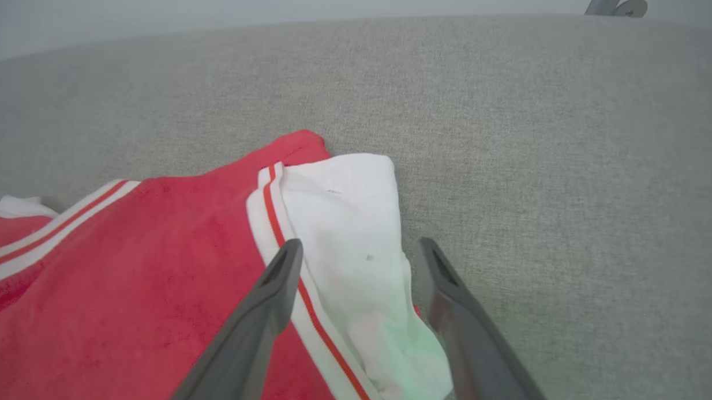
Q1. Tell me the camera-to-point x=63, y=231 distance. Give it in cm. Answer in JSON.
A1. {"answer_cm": 18.1}

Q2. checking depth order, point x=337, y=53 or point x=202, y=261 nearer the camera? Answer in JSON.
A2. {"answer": "point x=202, y=261"}

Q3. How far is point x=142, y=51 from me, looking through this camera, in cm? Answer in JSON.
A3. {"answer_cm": 30.9}

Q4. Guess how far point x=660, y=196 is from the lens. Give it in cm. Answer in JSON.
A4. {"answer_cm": 17.2}

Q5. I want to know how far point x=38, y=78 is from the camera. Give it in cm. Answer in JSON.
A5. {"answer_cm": 32.2}

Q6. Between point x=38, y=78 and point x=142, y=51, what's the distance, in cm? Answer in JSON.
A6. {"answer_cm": 14.8}

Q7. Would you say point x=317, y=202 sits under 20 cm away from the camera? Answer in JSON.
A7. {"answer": true}

